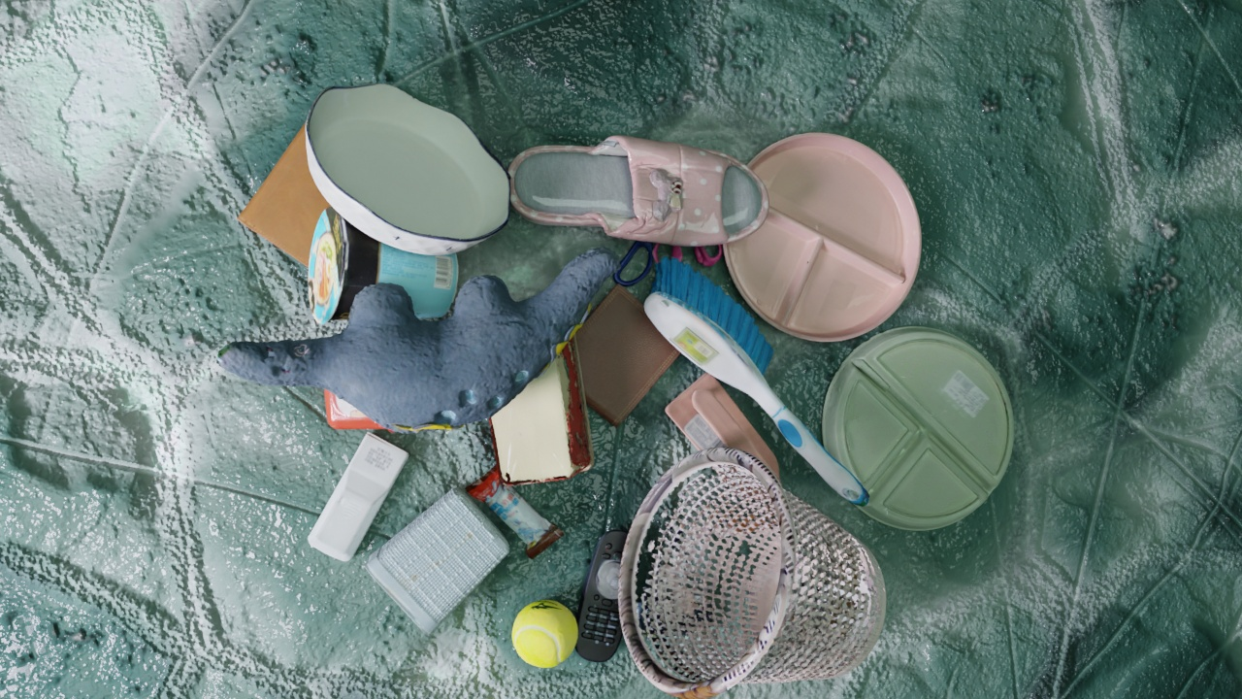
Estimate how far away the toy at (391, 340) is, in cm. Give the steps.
Edges: (218, 356), (597, 295)
Real span ≈ 34.2 cm
Span in pixels = sqrt((597 - 218)^2 + (356 - 295)^2) = 384 px
Focal length ≈ 890 px
Depth = focal length * real span / span in pixels = 890 * 34.2 / 384 = 79.3 cm
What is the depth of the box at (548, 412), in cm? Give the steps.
Edges: (567, 343), (588, 469)
Real span ≈ 12.7 cm
Span in pixels = sqrt((588 - 567)^2 + (469 - 343)^2) = 128 px
Depth = focal length * real span / span in pixels = 890 * 12.7 / 128 = 88.3 cm
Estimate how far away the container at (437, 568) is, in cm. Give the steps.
Edges: (394, 600), (486, 516)
Real span ≈ 12.2 cm
Span in pixels = sqrt((486 - 394)^2 + (600 - 516)^2) = 125 px
Depth = focal length * real span / span in pixels = 890 * 12.2 / 125 = 86.9 cm
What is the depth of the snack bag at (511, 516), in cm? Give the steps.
Edges: (482, 477), (548, 547)
Real span ≈ 9.8 cm
Span in pixels = sqrt((548 - 482)^2 + (547 - 477)^2) = 96 px
Depth = focal length * real span / span in pixels = 890 * 9.8 / 96 = 90.9 cm
